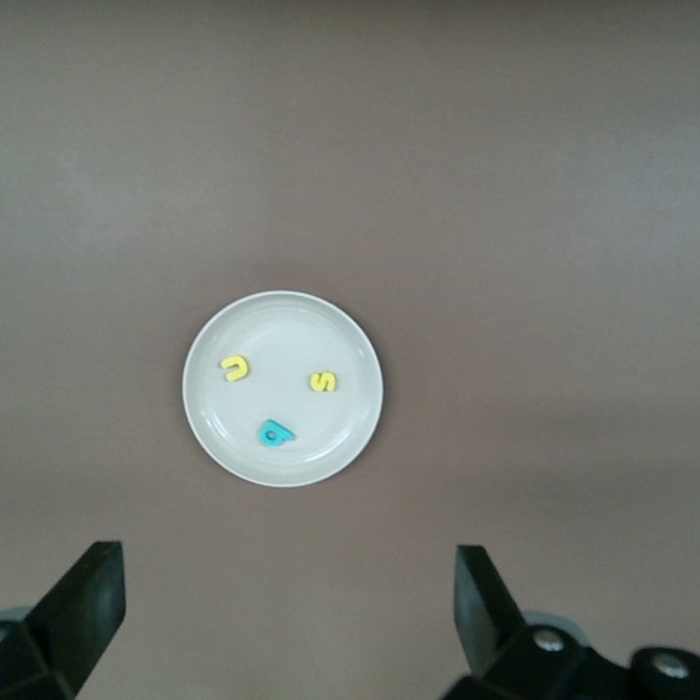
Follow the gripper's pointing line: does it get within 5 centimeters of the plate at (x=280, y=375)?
yep

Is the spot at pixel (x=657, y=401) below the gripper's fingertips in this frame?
Nope.

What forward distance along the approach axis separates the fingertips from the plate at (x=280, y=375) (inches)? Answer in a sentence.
Looking down the gripper's axis, the fingertips are behind the plate at (x=280, y=375) by 16.4 inches.

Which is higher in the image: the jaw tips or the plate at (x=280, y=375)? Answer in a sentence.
In the image, the plate at (x=280, y=375) appears higher than the jaw tips.

